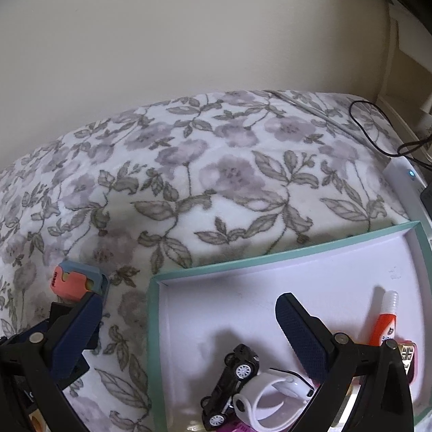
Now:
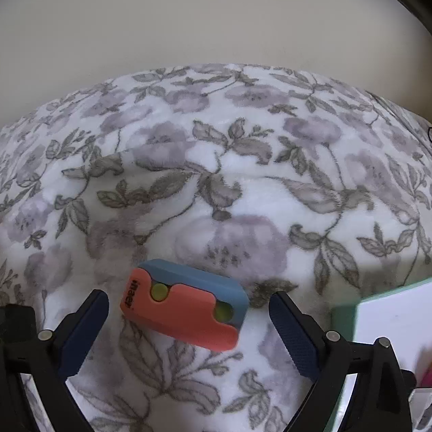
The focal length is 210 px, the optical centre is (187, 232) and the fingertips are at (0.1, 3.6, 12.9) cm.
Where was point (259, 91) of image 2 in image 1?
[149, 131]
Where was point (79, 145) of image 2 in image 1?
[40, 196]
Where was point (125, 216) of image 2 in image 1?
[60, 240]
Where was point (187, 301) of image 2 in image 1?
[74, 280]
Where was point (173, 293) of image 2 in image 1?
[69, 276]
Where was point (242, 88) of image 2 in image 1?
[139, 131]
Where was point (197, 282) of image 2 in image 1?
[80, 270]
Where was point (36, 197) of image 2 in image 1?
[17, 234]
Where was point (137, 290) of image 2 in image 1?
[56, 277]
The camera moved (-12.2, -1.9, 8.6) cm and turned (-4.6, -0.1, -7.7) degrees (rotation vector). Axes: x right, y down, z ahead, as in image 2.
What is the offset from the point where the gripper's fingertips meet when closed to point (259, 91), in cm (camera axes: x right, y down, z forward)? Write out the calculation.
Match in image 1: (149, 131)
Lens distortion: too large to triangulate
Estimated depth ≈ 19.9 cm
Right of the camera ≈ 8.7 cm
Down from the camera ≈ -16.8 cm
From the fingertips = (right, down, depth) − fingertips = (8.7, -16.8, 19.9) − (0.1, 3.6, 12.9) = (8.6, -20.4, 7.0) cm
Would the fingertips close on that exact spot? no
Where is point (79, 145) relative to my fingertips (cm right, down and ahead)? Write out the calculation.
Match in image 1: (40, 196)
Lens distortion: too large to triangulate
Estimated depth ≈ 21.4 cm
Right of the camera ≈ -13.1 cm
Down from the camera ≈ -10.5 cm
From the fingertips = (right, down, depth) − fingertips = (-13.1, -10.5, 21.4) − (0.1, 3.6, 12.9) = (-13.2, -14.1, 8.5) cm
Would the fingertips close on that exact spot? no
